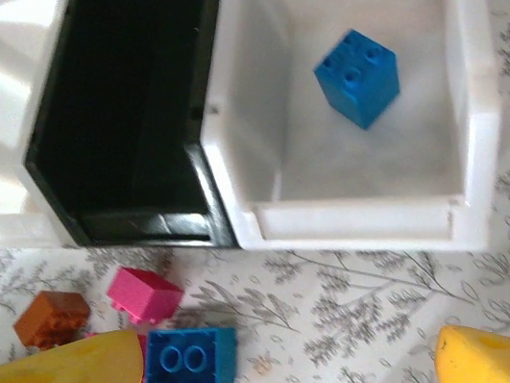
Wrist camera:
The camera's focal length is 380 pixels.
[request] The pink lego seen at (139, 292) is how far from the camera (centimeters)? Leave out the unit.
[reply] 21.9
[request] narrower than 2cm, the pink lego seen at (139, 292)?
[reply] no
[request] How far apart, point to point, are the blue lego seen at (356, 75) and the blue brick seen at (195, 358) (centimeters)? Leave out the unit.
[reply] 17.6
